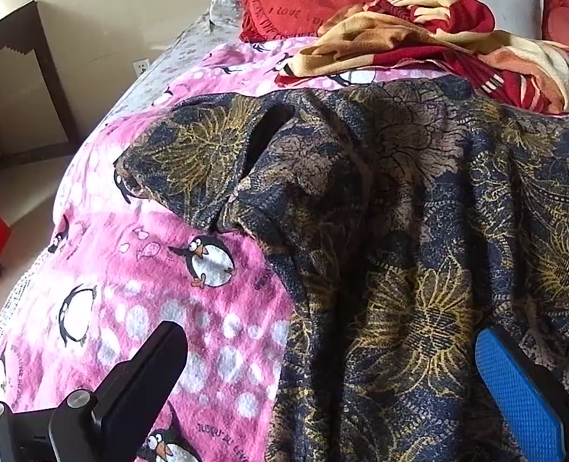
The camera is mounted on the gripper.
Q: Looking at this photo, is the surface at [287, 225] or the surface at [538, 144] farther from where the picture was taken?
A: the surface at [538, 144]
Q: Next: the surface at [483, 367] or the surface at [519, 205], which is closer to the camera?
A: the surface at [483, 367]
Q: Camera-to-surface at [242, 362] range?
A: 19.8 cm
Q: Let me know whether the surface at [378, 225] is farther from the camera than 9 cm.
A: yes
